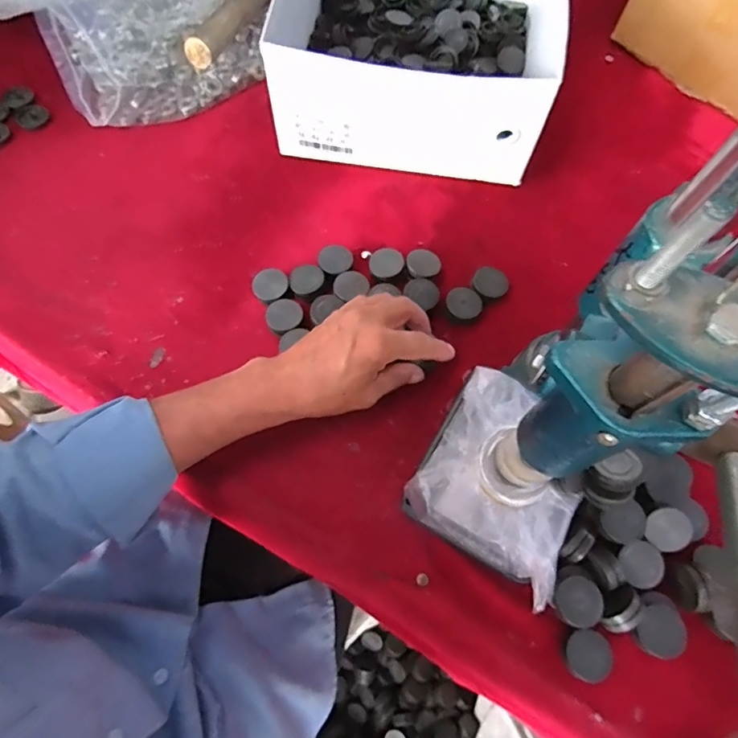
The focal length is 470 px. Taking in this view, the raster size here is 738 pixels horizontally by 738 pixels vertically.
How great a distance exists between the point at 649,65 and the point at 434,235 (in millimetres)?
381

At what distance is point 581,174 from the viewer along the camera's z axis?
20.25 inches

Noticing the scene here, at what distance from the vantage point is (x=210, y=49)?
0.489 meters

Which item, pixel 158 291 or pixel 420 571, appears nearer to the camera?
pixel 420 571

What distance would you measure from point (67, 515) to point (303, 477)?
16.4cm

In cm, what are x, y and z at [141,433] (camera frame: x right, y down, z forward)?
(-16.2, 4.6, 33.8)

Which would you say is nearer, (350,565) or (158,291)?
(350,565)

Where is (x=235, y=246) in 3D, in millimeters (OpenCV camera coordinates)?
(-134, -124, 479)

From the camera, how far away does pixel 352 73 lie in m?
0.423

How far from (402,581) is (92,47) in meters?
0.588

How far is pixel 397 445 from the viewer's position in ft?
1.322

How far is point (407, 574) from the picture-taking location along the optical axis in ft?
1.201

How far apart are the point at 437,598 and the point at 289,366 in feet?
0.688

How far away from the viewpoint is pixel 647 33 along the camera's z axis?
0.574 m

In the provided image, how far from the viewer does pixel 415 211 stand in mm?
499

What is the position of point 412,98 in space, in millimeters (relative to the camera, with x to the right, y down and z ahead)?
(40, -252, 442)

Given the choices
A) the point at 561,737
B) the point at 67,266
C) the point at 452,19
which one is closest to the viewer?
the point at 561,737

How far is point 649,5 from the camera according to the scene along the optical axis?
0.557 m

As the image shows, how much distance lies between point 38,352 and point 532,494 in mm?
436

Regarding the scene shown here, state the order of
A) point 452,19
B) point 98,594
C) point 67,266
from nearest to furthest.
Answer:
point 98,594 → point 67,266 → point 452,19

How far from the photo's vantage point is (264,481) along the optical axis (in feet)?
1.263

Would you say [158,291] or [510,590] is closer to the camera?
[510,590]

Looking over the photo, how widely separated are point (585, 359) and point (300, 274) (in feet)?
0.987
